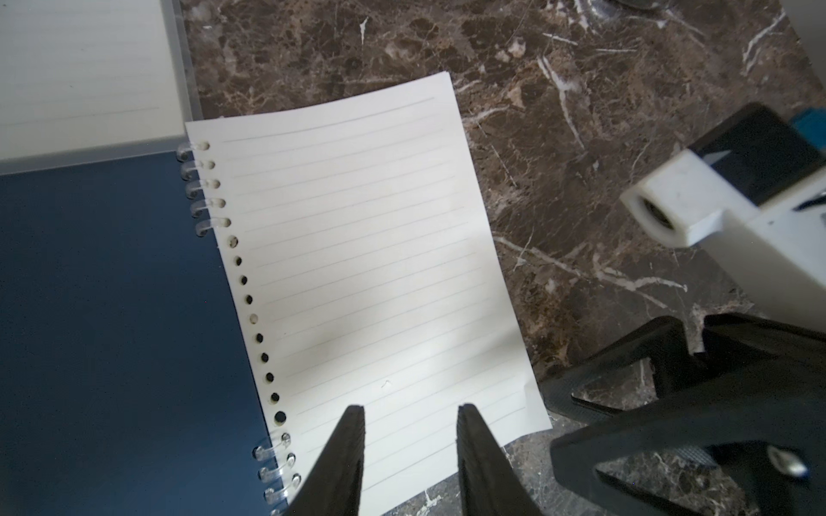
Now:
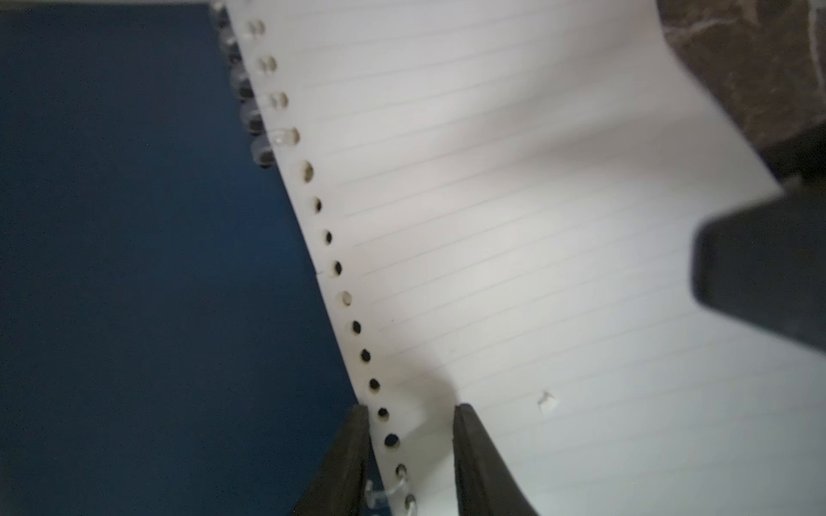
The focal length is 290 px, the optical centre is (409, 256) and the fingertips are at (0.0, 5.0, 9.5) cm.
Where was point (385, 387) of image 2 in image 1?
[277, 378]
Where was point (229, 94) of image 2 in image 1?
[184, 196]
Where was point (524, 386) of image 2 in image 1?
[372, 376]
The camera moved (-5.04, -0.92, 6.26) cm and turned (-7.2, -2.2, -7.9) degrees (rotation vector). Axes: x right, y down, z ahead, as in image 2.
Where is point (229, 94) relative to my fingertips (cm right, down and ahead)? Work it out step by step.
In image 1: (184, 196)
Lens distortion: small, but non-square pixels can throw off triangulation
Depth ≈ 8.8 cm
Right of the camera ≈ -5.5 cm
Down from the camera ≈ -4.6 cm
From the fingertips = (right, down, depth) − fingertips = (-5.5, -4.6, 8.8) − (0.0, 5.0, 9.5) = (-5.5, -9.6, -0.7) cm
Between the fingers? no
